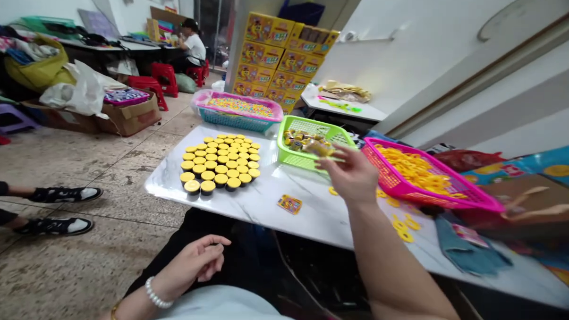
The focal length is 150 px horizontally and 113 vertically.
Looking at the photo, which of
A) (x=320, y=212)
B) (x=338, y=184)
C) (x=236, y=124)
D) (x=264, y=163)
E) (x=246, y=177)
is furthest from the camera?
(x=236, y=124)

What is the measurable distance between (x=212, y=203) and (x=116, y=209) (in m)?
0.971

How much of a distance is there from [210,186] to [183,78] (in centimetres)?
291.6

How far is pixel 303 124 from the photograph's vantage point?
29.64 inches

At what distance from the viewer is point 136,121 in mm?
995

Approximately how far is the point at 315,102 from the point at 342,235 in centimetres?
127.6

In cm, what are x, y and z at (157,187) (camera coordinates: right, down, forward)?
(-28.4, 8.6, 27.0)

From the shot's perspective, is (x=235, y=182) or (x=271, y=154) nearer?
(x=235, y=182)

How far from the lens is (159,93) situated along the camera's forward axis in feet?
4.493

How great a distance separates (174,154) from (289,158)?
1.148 ft

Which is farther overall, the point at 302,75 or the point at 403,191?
the point at 302,75

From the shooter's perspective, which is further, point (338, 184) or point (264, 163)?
point (264, 163)

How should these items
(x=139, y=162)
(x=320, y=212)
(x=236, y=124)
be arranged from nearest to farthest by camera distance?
(x=320, y=212) < (x=236, y=124) < (x=139, y=162)

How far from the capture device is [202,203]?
29.8cm

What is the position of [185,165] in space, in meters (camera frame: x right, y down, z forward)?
(-0.234, 0.018, 0.306)

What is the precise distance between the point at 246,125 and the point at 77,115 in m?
1.507

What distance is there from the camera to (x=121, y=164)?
0.840m

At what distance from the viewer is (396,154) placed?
30.96 inches

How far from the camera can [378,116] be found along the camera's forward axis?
161.0 cm

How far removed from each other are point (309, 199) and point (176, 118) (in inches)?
74.23

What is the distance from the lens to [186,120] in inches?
57.74

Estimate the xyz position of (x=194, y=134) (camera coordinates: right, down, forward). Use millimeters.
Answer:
(-316, -120, 458)

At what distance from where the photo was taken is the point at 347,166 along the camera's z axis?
1.134 ft
